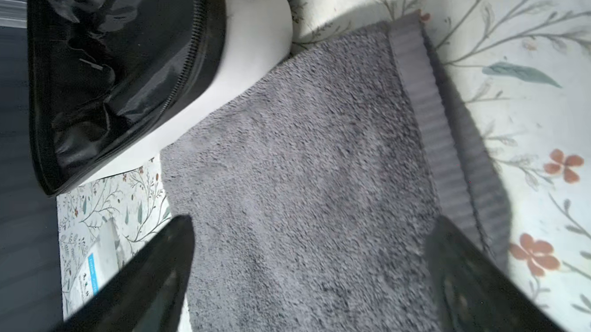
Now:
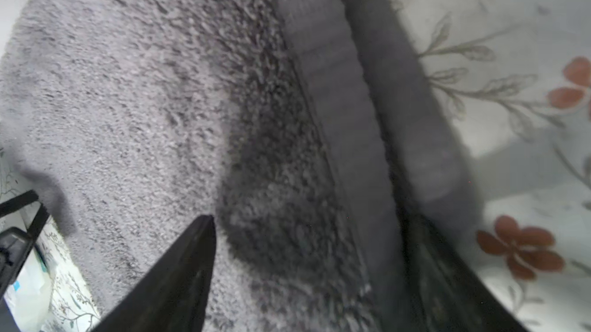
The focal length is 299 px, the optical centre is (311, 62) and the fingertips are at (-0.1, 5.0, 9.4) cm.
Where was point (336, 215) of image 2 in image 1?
[434, 212]
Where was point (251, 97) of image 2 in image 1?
[397, 145]
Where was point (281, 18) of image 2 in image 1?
[413, 111]
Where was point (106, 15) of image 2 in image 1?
[313, 94]
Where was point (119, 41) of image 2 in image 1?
[318, 108]
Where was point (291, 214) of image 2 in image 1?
[410, 211]
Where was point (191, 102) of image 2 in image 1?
[357, 144]
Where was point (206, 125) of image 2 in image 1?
[363, 157]
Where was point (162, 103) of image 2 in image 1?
[337, 143]
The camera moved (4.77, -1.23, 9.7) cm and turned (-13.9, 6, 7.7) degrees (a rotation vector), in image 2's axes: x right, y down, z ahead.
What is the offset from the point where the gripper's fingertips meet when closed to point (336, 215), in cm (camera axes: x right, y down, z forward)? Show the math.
Same point in image 1: (434, 212)
Lens distortion: small, but non-square pixels can throw off triangulation
Depth ≈ 7.8 cm
Right of the camera ≈ 0.7 cm
Down from the camera ≈ 3.7 cm
Offset = (right, down, depth) - fingertips = (0.7, 3.7, 7.8) - (-0.1, 5.0, 9.4) = (0.8, -1.3, -1.6) cm
Would closing now pinch that exact spot? no
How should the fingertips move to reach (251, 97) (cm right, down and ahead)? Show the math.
Same point in image 1: (397, 145)
Lens distortion: small
Without the rotation = (397, 145) rotated by (13.9, -6, -7.7) degrees = (367, 60)
Parallax in x = 367 - 251 = 116 px
Pixels from centre = 367 - 311 = 56 px
Depth = (focal length * move right - pixels from centre * move ahead) / parallax = (299 * 4.77 - 56 * 9.7) / 116 = (1426.23 - 543.2) / 116 = 883.03 / 116 = 7.6 cm
Right of the camera = (x - centre x) * depth / focal length = (251 - 311) * 7.6 / 299 = -1.5 cm
Down from the camera = (y - centre y) * depth / focal length = (97 - 62) * 7.6 / 299 = 0.9 cm
Offset = (right, down, depth) - fingertips = (-1.5, 0.9, 7.6) - (-0.1, 5.0, 9.4) = (-1.4, -4.1, -1.8) cm
Would closing now pinch that exact spot? no
